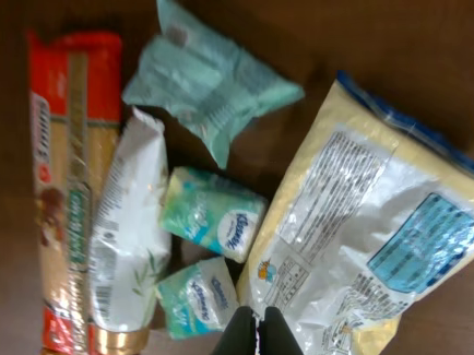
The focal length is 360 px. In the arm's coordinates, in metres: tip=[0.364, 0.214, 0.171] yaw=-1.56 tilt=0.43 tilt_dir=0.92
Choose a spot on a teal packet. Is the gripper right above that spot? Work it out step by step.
Teal packet: at (199, 78)
Going straight down, the gripper lands at: (333, 213)
Offset right in the picture ≈ -0.096 m
Offset up in the picture ≈ 0.089 m
Picture right, in the arm's axes = (cos(yaw), sin(yaw)) = (cos(-1.56), sin(-1.56)) = (0.011, -1.000)
Picture up, in the arm's axes = (-sin(yaw), cos(yaw)) = (1.000, 0.011)
Move = offset right × picture right + offset up × picture up = -0.096 × (0.011, -1.000) + 0.089 × (1.000, 0.011) = (0.088, 0.097) m
Target = tip + move = (0.364, 0.214) + (0.088, 0.097) = (0.452, 0.311) m
Distance to move = √(0.088² + 0.097²) = 0.131 m
Lined up (within 0.02 m)? 0.131 ≥ 0.02, so no
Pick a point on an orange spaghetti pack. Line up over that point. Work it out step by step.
Orange spaghetti pack: at (75, 63)
Going straight down, the gripper lands at: (333, 213)
Offset right in the picture ≈ -0.203 m
Offset up in the picture ≈ 0.105 m
Picture right, in the arm's axes = (cos(yaw), sin(yaw)) = (cos(-1.56), sin(-1.56)) = (0.011, -1.000)
Picture up, in the arm's axes = (-sin(yaw), cos(yaw)) = (1.000, 0.011)
Move = offset right × picture right + offset up × picture up = -0.203 × (0.011, -1.000) + 0.105 × (1.000, 0.011) = (0.103, 0.204) m
Target = tip + move = (0.364, 0.214) + (0.103, 0.204) = (0.467, 0.418) m
Distance to move = √(0.103² + 0.204²) = 0.229 m
Lined up before the move (within 0.02 m)? 0.229 ≥ 0.02, so no
